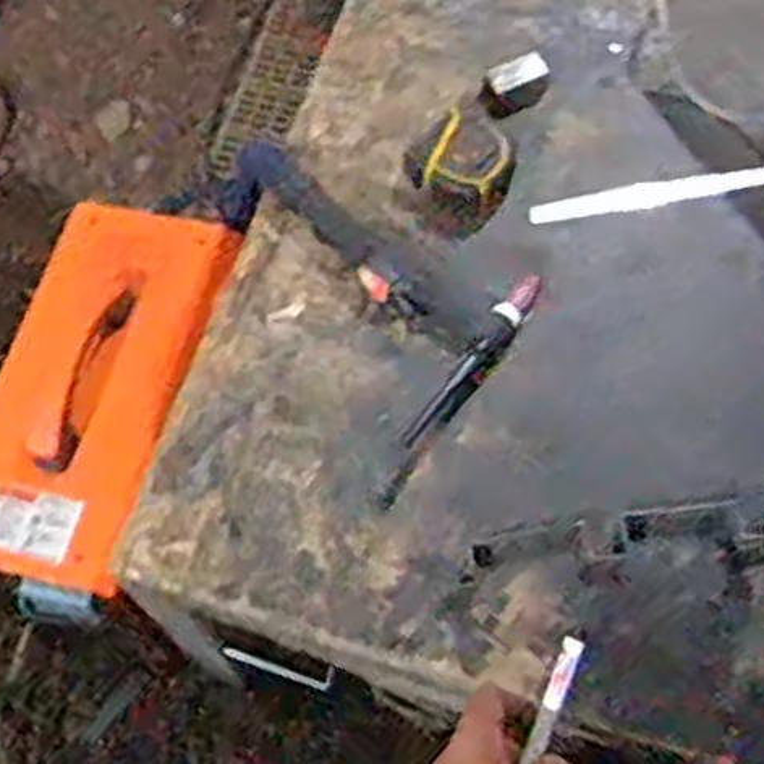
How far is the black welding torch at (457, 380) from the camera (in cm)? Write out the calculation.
Opposite edges: (539, 276), (378, 503)
Physical size ≈ 20.6 cm
Size in the image = sqrt((539 - 378)^2 + (503 - 276)^2) = 278 px
Focal length ≈ 1140 px
Depth = focal length * physical size / size in the image = 1140 * 20.6 / 278 = 84.5 cm
